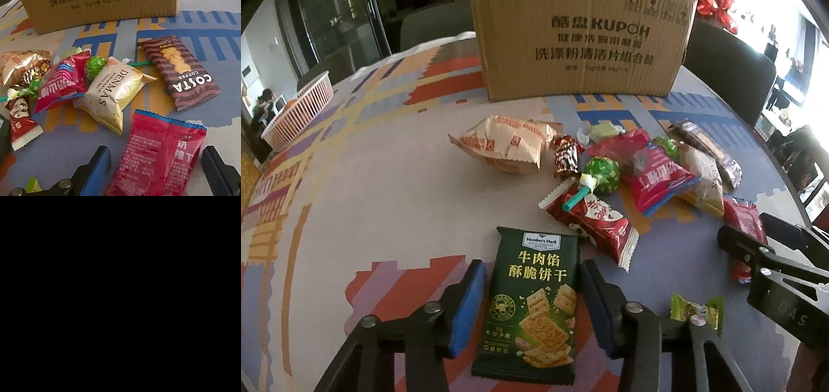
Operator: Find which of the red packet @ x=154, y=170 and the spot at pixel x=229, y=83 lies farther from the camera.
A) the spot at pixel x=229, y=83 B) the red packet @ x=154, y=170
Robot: A) the spot at pixel x=229, y=83
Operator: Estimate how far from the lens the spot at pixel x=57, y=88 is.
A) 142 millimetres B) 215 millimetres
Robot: A) 142 millimetres
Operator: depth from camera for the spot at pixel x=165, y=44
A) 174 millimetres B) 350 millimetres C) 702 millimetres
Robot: A) 174 millimetres
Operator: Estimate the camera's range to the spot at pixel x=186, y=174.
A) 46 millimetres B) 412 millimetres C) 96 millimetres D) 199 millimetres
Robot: C) 96 millimetres
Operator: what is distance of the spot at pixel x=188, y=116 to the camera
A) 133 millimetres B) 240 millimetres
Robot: A) 133 millimetres
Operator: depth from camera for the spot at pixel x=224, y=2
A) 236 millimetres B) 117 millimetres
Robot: A) 236 millimetres
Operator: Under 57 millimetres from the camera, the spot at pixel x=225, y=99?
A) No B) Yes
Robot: A) No
